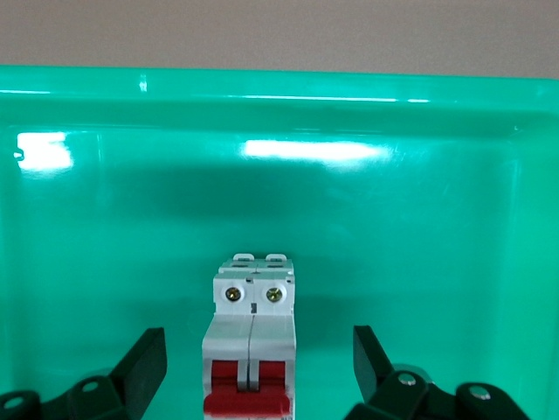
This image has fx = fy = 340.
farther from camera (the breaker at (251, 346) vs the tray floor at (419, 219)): tray floor
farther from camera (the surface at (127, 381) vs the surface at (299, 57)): surface at (299, 57)
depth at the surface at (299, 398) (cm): 20
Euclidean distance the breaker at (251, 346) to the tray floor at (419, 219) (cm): 11
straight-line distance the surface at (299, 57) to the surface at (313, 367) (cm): 17
